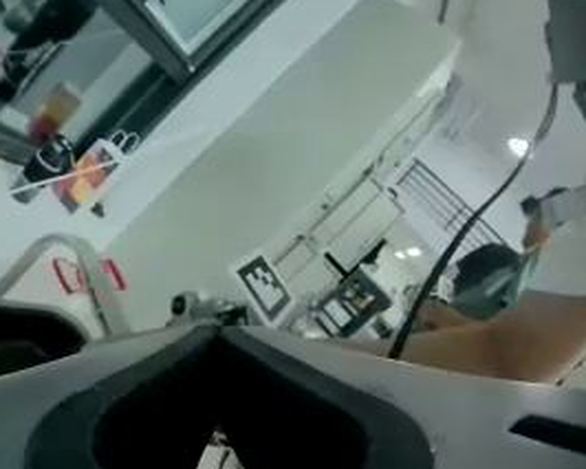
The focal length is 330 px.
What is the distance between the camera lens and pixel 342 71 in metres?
1.177

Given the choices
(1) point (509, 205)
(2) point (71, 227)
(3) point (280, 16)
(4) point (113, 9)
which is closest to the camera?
(4) point (113, 9)

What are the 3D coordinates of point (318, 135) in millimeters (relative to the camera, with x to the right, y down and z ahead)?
(98, -348, 1165)

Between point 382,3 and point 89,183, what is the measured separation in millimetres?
1371

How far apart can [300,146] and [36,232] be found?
959 mm

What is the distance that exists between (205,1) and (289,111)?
56.5 centimetres

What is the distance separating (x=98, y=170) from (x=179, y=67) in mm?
535

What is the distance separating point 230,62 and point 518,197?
5.117 meters

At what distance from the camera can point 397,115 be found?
46.53 inches

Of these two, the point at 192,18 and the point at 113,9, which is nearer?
the point at 113,9

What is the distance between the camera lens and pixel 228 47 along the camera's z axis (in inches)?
48.78

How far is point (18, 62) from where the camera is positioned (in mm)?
830

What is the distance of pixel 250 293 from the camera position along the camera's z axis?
0.266m

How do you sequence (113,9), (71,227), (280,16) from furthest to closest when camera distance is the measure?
(280,16) > (71,227) > (113,9)

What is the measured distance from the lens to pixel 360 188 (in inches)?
68.77

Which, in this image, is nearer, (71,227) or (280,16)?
(71,227)

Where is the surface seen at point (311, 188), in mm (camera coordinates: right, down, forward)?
(67, -156, 1150)

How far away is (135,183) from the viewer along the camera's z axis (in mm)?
1250

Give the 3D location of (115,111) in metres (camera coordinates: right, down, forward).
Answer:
(-0.789, -0.547, 1.279)

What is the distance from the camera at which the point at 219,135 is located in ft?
4.022

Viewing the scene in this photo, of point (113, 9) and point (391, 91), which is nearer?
point (113, 9)

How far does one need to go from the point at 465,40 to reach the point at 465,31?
7.7 centimetres

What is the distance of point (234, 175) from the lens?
119.7 cm
